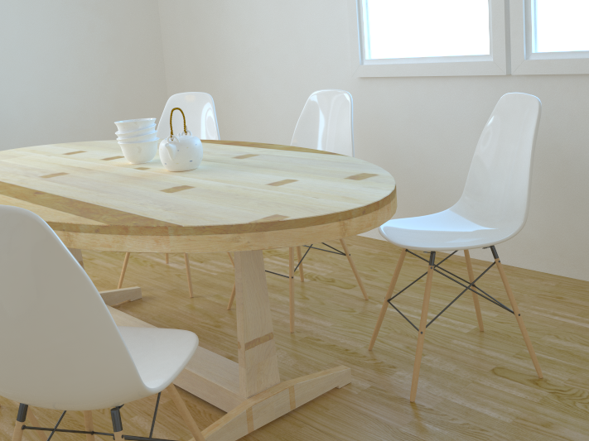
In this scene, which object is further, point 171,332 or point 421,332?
point 421,332

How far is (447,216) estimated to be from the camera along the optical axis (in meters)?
2.62

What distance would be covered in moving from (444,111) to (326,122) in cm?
70

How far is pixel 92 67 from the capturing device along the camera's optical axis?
4.86 m

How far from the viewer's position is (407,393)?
2381 millimetres

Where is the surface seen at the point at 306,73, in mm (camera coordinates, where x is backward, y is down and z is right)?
(-4194, -854, 67)

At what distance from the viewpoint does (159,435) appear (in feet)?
7.36

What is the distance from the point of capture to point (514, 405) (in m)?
2.26

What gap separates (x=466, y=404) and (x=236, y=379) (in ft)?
2.33

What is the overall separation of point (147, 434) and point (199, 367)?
283 millimetres

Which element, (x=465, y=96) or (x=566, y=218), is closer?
(x=566, y=218)

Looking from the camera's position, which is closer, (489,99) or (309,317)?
(309,317)

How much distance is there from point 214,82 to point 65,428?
297 centimetres

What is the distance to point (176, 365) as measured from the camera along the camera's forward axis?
1.59 metres

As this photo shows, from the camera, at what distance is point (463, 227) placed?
253 centimetres

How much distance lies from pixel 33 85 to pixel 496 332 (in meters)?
3.29

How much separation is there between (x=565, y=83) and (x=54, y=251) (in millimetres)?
2468

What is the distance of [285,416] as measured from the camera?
2.30 meters

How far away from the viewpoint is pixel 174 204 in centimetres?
195

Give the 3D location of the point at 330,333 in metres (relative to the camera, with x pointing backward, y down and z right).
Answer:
(-2.88, 0.43, 0.14)

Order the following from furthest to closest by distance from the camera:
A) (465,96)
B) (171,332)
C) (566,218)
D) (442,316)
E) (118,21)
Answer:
(118,21) → (465,96) → (566,218) → (442,316) → (171,332)

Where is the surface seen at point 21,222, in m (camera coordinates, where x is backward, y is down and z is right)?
(-1.24, 0.00, -0.46)

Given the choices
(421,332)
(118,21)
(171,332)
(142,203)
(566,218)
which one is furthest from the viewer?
(118,21)
